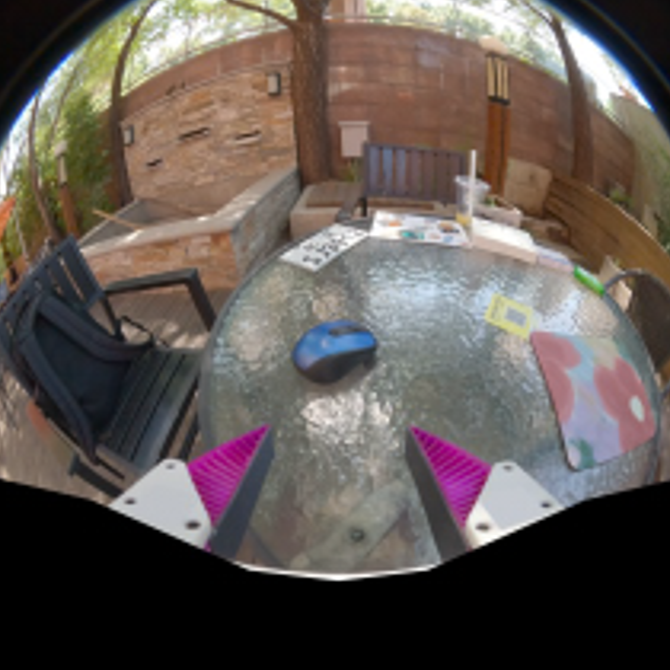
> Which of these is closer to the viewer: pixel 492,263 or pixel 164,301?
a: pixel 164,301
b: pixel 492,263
b
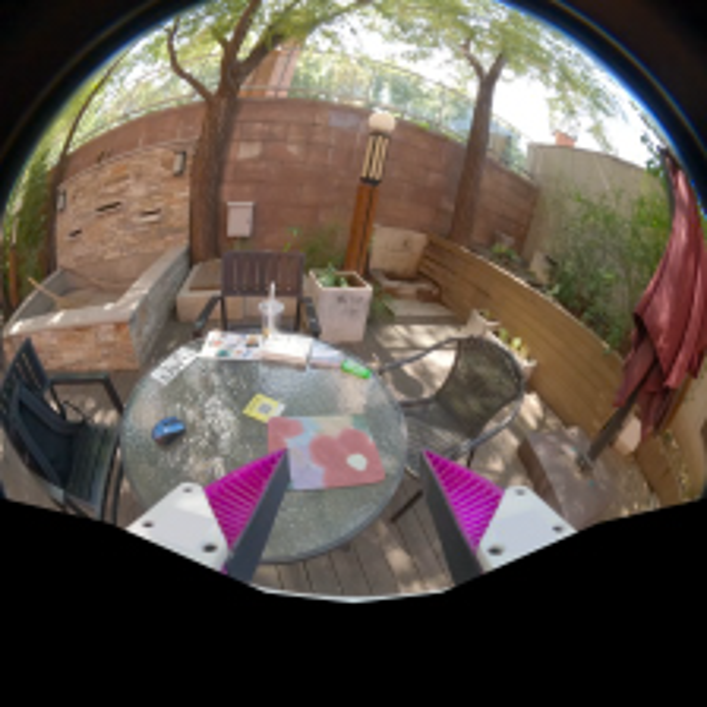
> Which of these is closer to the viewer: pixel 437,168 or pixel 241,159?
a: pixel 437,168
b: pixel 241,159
b
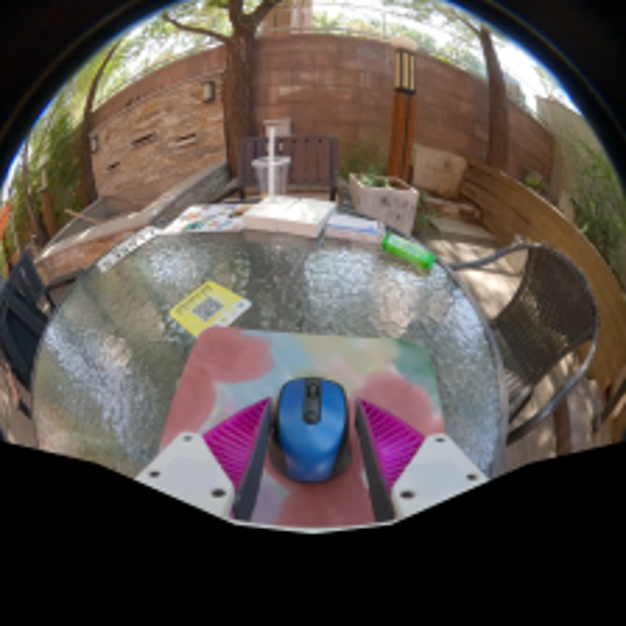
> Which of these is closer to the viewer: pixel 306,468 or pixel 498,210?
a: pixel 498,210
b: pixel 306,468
b
